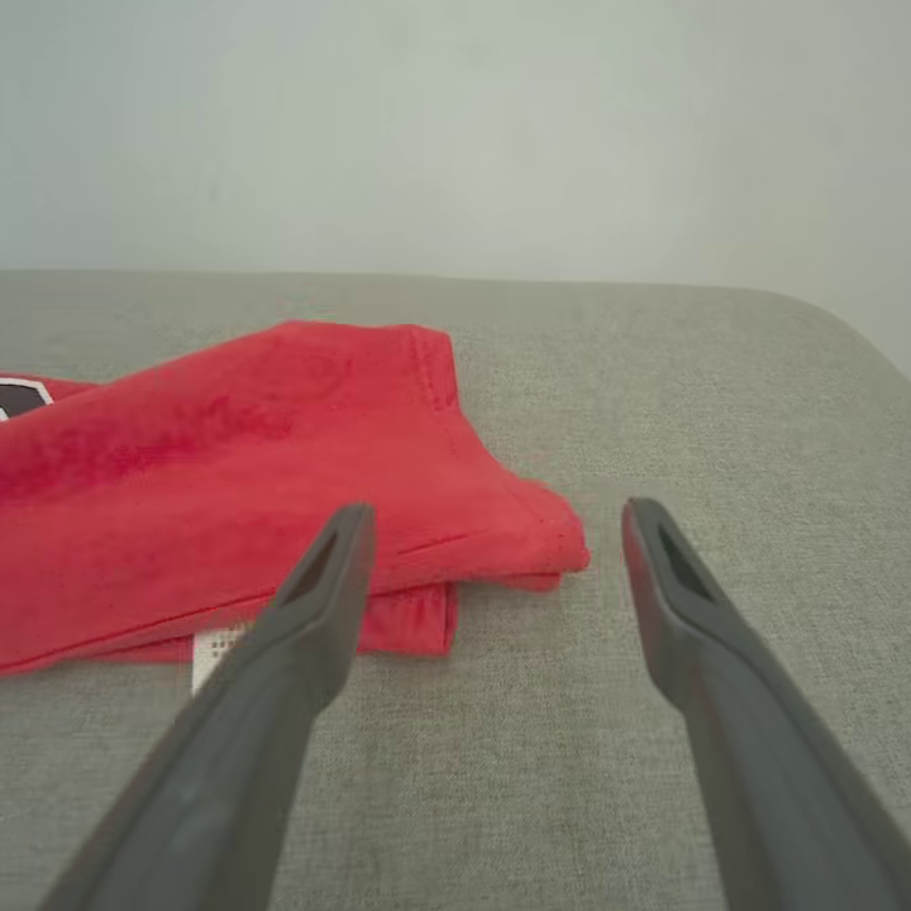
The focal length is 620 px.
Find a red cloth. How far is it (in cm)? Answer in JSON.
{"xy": [82, 535], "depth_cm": 18.5}
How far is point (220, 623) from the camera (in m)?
0.186
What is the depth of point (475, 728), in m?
0.191
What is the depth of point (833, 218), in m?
0.589
